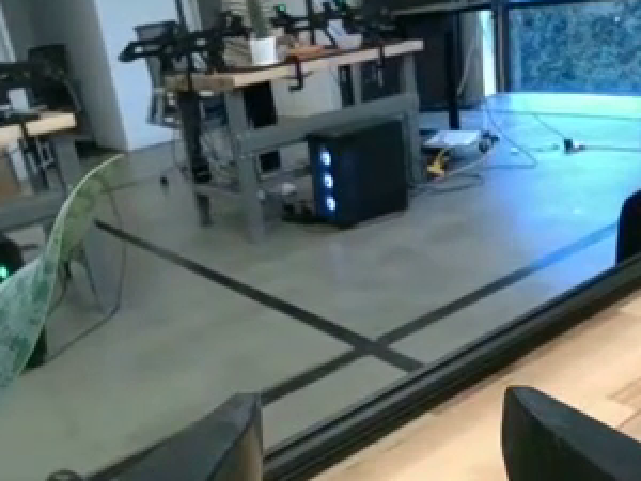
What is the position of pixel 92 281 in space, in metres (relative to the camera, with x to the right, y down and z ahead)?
(-1.064, 0.192, 3.221)

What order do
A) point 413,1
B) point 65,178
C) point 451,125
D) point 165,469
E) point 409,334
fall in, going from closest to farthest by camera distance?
1. point 165,469
2. point 409,334
3. point 65,178
4. point 413,1
5. point 451,125

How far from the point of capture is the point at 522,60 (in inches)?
217.05

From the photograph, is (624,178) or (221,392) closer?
(221,392)

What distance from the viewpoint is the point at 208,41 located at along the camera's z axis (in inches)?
141.25

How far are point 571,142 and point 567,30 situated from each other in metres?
1.06

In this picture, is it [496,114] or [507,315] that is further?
[496,114]

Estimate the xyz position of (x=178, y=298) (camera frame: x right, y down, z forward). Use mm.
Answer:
(-619, 254, 3005)

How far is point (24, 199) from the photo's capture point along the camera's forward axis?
8.628ft

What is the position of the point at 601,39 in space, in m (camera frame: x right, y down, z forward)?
(2.006, -1.426, 5.080)

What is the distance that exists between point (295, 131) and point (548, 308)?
3130 mm

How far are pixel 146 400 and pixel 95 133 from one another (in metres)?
3.97

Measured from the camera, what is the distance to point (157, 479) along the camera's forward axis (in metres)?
0.07

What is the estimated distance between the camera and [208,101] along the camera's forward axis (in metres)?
3.75

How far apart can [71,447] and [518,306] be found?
1.58 meters

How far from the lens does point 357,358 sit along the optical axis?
2269 mm

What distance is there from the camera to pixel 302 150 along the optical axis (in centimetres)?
389.5

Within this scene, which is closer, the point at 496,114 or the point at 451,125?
the point at 451,125

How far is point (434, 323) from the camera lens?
2447mm

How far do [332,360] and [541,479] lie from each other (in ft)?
7.27

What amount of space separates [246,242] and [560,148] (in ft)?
7.54

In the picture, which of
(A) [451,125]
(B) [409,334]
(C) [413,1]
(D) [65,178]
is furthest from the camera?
(A) [451,125]

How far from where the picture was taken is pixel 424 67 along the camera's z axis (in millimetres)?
4777
